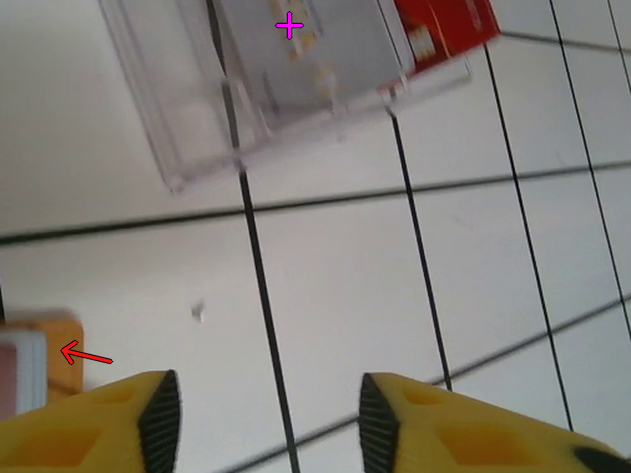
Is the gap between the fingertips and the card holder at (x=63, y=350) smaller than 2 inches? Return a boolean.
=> False
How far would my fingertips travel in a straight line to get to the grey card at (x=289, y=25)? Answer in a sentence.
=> Measured at the fingertips, my distance to the grey card at (x=289, y=25) is 5.7 inches.
